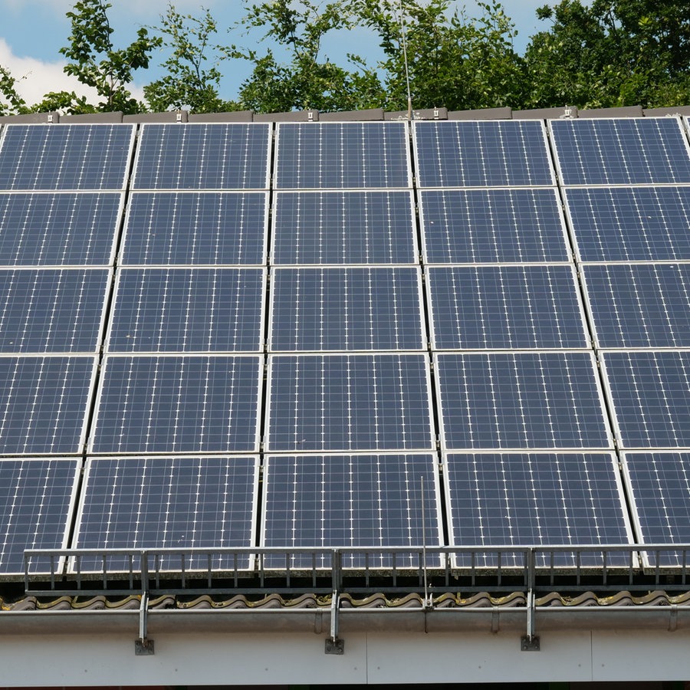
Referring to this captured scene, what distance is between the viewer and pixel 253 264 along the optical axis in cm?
1588

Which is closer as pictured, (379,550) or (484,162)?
(379,550)

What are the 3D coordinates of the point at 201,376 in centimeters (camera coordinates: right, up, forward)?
(-172, -38, 1445)

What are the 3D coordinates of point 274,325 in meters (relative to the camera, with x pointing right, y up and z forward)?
(-0.87, 0.24, 15.02)

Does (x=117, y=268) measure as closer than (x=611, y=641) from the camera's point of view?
No

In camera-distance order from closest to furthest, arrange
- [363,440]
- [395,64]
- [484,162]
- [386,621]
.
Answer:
[386,621] → [363,440] → [484,162] → [395,64]

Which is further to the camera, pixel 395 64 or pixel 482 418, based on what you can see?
pixel 395 64

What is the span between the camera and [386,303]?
1530 cm

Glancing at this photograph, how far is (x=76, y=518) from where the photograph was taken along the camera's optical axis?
12898 mm

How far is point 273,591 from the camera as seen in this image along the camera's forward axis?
39.7ft

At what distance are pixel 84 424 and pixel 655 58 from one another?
3952cm

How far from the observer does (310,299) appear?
15.4 m

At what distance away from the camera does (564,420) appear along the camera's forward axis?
1389 centimetres

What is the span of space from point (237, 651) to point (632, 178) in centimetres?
919

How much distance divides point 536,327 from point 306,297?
2.93 m

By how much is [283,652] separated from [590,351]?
5.55 m

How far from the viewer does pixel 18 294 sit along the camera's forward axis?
15.5 metres

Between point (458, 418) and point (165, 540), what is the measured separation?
3630 millimetres

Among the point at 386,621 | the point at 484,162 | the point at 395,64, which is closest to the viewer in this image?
the point at 386,621

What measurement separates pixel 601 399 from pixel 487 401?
1.33 meters

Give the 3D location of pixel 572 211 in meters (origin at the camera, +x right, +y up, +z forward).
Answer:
(3.13, 1.84, 16.58)

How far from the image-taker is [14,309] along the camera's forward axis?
15.3m

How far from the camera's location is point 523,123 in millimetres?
18156
